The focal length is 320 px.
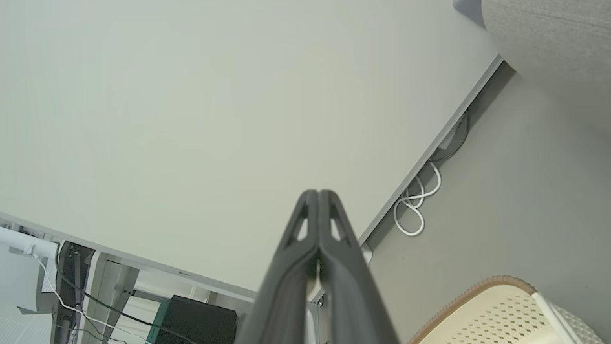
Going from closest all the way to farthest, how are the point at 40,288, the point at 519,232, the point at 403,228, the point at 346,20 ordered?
the point at 519,232
the point at 346,20
the point at 403,228
the point at 40,288

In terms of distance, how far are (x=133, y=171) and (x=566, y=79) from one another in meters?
0.83

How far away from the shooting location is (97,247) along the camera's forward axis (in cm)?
89.8

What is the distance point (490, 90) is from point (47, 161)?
42.72 inches

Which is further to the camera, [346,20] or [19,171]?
[19,171]

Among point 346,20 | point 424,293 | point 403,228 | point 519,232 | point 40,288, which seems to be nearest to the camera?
point 519,232

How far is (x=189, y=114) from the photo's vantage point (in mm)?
717

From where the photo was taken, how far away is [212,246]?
0.91m

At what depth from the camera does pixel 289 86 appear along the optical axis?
2.275 ft

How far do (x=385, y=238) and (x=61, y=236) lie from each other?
913 millimetres

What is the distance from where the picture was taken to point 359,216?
0.88m

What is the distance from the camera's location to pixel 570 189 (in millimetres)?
495

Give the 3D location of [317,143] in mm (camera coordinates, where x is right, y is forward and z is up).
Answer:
(27, 764, 67)

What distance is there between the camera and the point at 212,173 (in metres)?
0.79

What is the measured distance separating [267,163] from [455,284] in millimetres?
505

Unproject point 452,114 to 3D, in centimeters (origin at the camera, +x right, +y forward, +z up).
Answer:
(35.0, 73.7, 13.8)

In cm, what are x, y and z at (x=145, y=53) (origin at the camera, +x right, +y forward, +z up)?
(-32.0, 65.0, 23.8)

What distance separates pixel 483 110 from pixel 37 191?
113.0cm

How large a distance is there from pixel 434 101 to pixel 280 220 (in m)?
0.49

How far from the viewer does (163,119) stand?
72.0cm

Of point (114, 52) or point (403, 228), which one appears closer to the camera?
point (114, 52)

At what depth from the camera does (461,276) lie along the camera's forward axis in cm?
63.0
